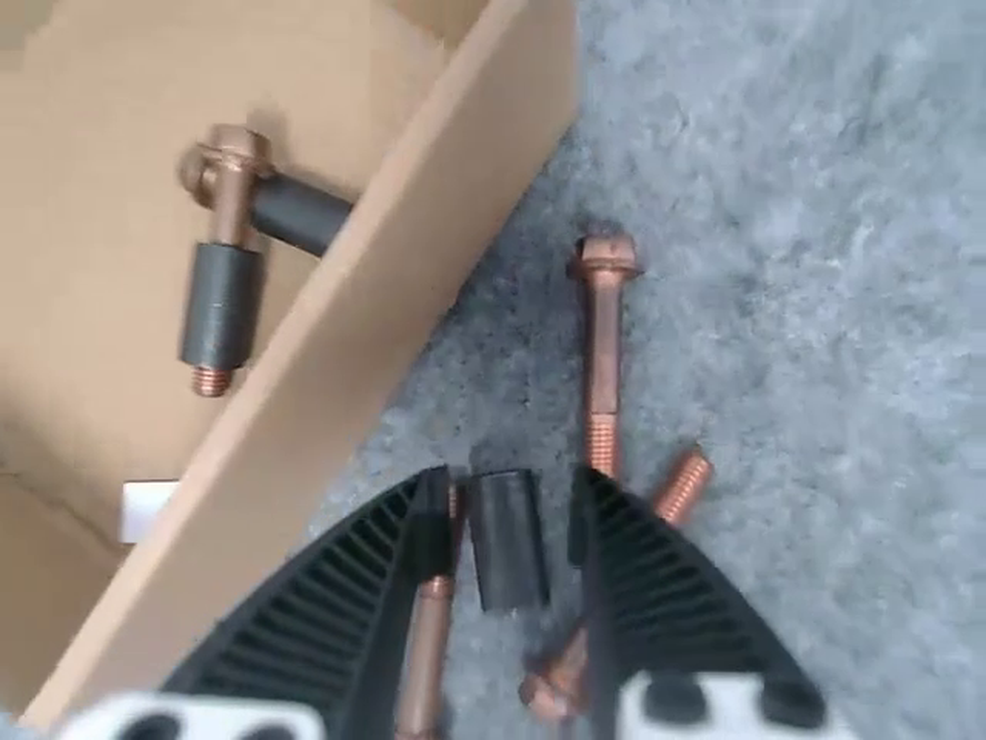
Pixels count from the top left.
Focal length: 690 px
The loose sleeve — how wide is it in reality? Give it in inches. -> Roughly 0.7 in
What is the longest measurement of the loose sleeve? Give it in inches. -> Roughly 1.4 in
